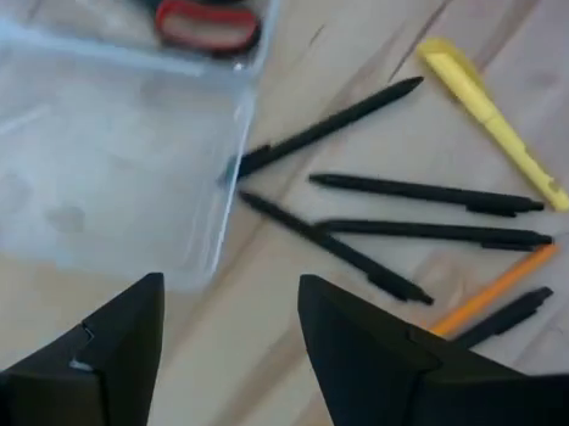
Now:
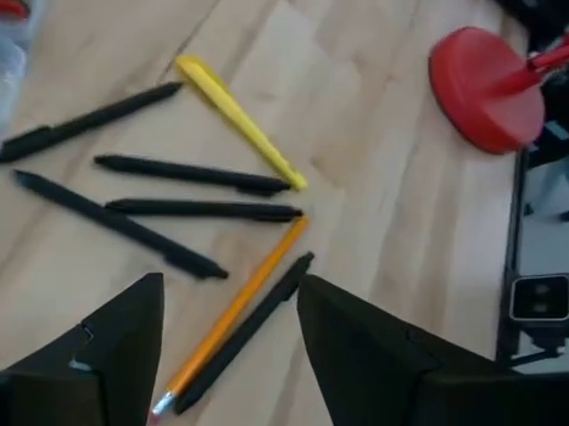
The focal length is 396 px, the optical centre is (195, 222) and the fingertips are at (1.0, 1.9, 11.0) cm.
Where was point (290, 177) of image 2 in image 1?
[547, 194]
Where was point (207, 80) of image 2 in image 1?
[453, 74]
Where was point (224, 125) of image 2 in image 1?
[472, 127]
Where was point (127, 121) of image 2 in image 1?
[350, 130]
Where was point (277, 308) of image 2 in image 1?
[484, 341]
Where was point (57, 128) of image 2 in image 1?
[275, 148]
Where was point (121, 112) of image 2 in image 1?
[342, 123]
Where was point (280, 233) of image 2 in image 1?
[512, 261]
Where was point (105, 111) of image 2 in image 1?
[325, 124]
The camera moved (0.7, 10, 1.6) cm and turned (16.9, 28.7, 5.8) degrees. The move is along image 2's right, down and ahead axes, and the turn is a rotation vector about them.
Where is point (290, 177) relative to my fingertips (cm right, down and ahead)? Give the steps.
In image 1: (547, 194)
Lens distortion: small
Corrected for the turn = (547, 194) rotated by (-16.9, -28.7, -5.8) degrees = (289, 288)
Shift in y = 288 - 177 = 111 px
Pixels from centre = 288 - 222 = 66 px
Depth = (focal length × move down - pixels from centre × move ahead) / shift = (396 × 10 - 66 × 1.6) / 111 = (3960 - 105.6) / 111 = 3854.4 / 111 = 34.7 cm
Right of the camera = (x - centre x) × depth / focal length = (290 - 195) × 34.7 / 396 = 8.3 cm
Down from the camera = (y - centre y) × depth / focal length = (177 - 222) × 34.7 / 396 = -3.9 cm
Offset = (right, down, depth) - fingertips = (8.3, -3.9, 34.7) - (1.0, 1.9, 11.0) = (7.3, -5.8, 23.7) cm
If I closed now, would that point be between the fingertips? no
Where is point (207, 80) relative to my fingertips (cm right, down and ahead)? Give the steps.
In image 1: (453, 74)
Lens distortion: small
Corrected for the turn = (453, 74) rotated by (-16.9, -28.7, -5.8) degrees = (210, 200)
Shift in y = 200 - 80 = 120 px
Pixels from centre = 200 - 222 = -22 px
Depth = (focal length × move down - pixels from centre × move ahead) / shift = (396 × 10 - (-22) × 1.6) / 120 = (3960 - (-35.2)) / 120 = 3995.2 / 120 = 33.3 cm
Right of the camera = (x - centre x) × depth / focal length = (207 - 195) × 33.3 / 396 = 1.0 cm
Down from the camera = (y - centre y) × depth / focal length = (80 - 222) × 33.3 / 396 = -11.9 cm
Offset = (right, down, depth) - fingertips = (1.0, -11.9, 33.3) - (1.0, 1.9, 11.0) = (0.0, -13.8, 22.3) cm
If I closed now, would that point be between the fingertips? no
